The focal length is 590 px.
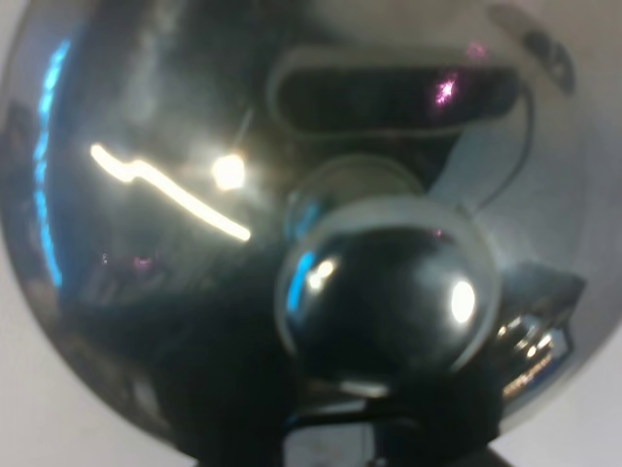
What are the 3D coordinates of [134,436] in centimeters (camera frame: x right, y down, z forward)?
(-5.3, 6.0, 17.9)

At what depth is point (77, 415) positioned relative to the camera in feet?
0.578

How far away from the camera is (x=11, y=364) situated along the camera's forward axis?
17.2cm

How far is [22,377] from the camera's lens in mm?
173

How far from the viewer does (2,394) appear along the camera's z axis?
0.567ft

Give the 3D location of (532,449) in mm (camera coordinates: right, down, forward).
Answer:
(73, 72, 200)

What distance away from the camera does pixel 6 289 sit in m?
0.168

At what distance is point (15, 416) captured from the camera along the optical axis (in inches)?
6.87

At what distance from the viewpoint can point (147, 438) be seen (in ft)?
0.588

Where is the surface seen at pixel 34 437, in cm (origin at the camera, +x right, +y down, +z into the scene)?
(-8.2, 6.0, 17.6)

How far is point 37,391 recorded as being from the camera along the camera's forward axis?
0.174m

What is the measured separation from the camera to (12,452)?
0.176 metres
